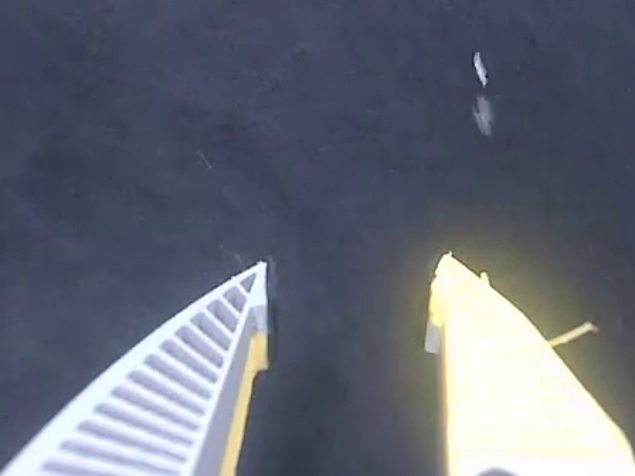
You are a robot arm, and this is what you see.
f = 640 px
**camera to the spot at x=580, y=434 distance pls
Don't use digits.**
Nine centimetres

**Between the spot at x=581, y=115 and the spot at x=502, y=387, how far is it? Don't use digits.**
Sixteen centimetres

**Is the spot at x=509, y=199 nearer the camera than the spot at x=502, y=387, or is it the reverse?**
The spot at x=502, y=387

